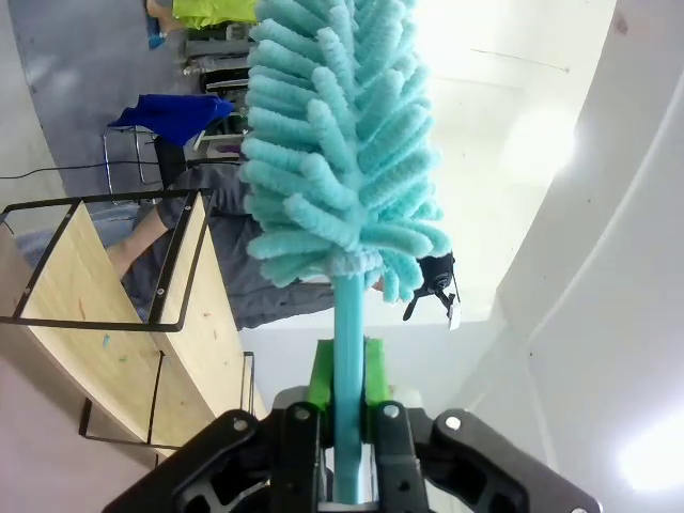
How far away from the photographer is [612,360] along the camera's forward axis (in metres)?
1.385

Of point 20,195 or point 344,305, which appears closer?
point 344,305

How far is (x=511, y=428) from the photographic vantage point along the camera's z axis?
2155 mm

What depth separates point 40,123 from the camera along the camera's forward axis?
1.487 meters

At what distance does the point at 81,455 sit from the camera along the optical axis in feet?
1.888

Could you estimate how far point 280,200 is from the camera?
113mm

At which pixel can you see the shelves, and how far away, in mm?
[87, 310], 460 mm

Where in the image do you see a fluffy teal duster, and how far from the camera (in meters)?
(342,150), 0.107 meters

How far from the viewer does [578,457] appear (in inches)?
59.21

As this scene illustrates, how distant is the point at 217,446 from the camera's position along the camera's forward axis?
0.309 feet

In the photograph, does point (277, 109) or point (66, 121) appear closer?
point (277, 109)

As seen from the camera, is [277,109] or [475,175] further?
[475,175]

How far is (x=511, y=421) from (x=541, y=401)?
1.193 ft

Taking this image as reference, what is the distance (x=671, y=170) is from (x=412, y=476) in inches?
63.68

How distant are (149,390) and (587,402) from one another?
1826 mm

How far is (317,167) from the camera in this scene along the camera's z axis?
103 millimetres

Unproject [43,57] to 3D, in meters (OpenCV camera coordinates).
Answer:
(-1.578, -1.082, 1.388)

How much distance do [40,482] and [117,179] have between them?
8.036 feet

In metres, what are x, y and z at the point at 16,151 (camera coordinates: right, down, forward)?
(-1.542, -0.525, 1.311)
